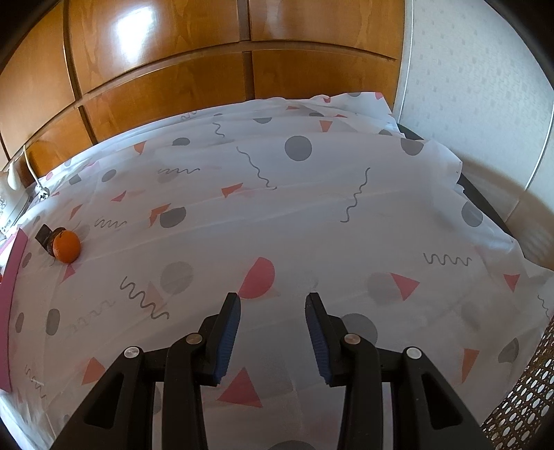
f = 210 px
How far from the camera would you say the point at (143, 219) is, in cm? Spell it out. Twenty centimetres
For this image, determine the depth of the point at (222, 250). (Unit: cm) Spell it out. Seventeen centimetres
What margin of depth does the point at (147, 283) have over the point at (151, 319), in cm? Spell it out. Two centimetres
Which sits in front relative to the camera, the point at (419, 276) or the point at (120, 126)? The point at (419, 276)
